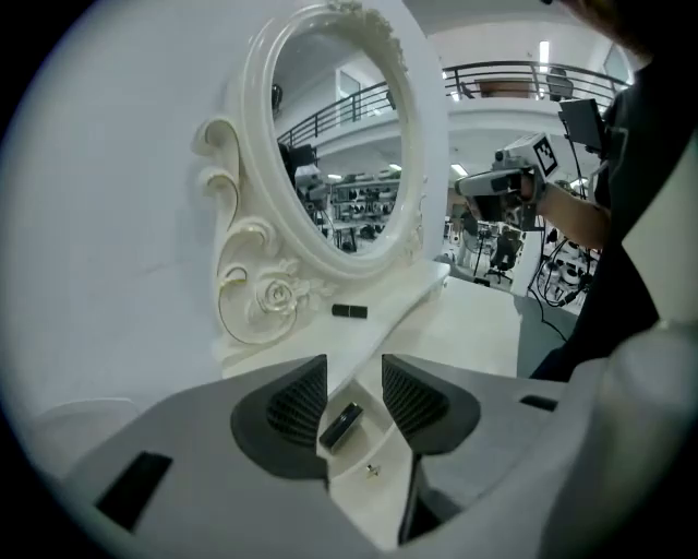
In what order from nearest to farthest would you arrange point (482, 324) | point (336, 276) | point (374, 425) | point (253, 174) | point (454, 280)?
point (253, 174)
point (374, 425)
point (336, 276)
point (482, 324)
point (454, 280)

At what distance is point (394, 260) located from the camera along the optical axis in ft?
1.632

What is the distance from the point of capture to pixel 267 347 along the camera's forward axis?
257 mm

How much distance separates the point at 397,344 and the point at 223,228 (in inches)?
16.02

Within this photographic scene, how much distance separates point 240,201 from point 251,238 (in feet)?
0.162

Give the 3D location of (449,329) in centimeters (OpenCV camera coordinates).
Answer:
(27.5, 14.7, 41.5)

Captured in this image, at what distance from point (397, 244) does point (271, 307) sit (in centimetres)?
37.7

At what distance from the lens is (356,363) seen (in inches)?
9.36

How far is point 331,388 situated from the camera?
19.8 cm

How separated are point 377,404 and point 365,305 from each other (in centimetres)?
21.8

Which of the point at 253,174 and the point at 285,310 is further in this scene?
the point at 285,310

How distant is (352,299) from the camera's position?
1.290 feet

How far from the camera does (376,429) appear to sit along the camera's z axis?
20.2cm

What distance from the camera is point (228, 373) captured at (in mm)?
204

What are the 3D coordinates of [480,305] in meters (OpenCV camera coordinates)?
(0.467, 0.102, 0.509)

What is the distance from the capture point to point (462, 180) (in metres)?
0.194

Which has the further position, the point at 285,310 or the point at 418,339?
the point at 418,339
